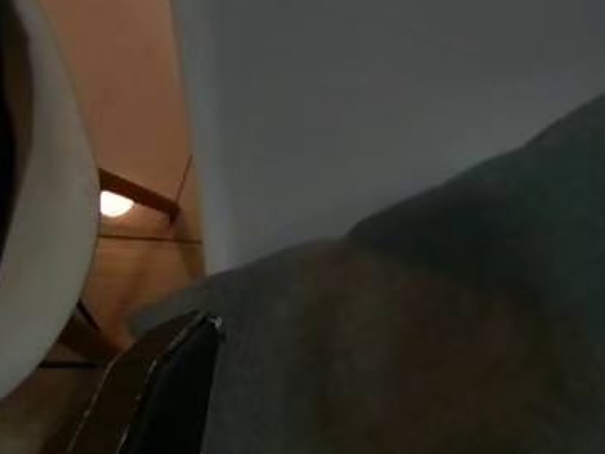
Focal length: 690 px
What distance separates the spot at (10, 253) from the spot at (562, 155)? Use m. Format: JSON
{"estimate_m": 0.321}

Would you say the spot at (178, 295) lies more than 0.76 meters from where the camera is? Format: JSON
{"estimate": false}

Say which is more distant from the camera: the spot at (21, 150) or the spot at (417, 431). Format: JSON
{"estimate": "spot at (21, 150)"}

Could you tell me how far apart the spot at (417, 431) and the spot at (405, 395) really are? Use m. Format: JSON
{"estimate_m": 0.016}

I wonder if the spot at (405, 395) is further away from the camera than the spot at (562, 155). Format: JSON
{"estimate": false}

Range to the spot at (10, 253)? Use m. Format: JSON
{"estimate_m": 0.431}

